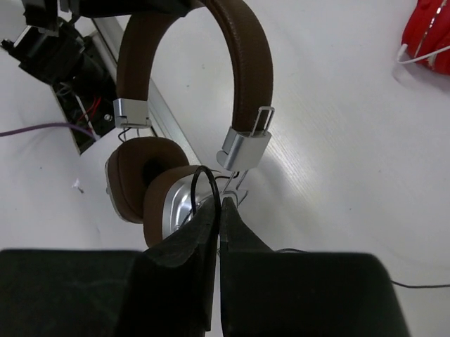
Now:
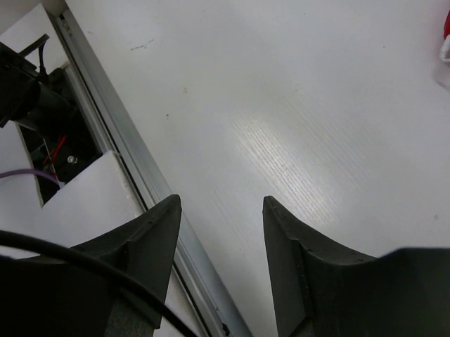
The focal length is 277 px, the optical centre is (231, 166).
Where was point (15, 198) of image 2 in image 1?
[54, 147]
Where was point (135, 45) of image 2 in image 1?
hidden
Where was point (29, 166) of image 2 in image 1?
[64, 120]
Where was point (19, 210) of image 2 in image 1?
[59, 157]
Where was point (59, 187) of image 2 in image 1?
[95, 140]
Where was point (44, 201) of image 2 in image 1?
[81, 151]
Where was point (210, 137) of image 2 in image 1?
[223, 106]
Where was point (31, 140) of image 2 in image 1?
[64, 98]
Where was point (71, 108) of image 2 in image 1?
[102, 73]
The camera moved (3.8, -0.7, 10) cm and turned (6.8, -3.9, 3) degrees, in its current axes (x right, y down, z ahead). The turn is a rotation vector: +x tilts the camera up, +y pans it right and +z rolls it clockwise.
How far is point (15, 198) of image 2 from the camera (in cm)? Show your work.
Same point in image 1: (54, 147)
Lens distortion: small
Corrected for the turn = (54, 147) rotated by (-6.8, 3.9, -3) degrees = (79, 188)
Parallax in x = 79 - 15 = 64 px
Pixels from centre = 79 - 231 = -152 px
Depth = (focal length × move right - pixels from centre × move ahead) / parallax = (277 × 3.8 - (-152) × 10) / 64 = (1052.6 - (-1520)) / 64 = 2572.6 / 64 = 40.2 cm
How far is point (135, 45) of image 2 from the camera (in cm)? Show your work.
Same point in image 1: hidden, so can't triangulate
Depth ≈ 41.9 cm
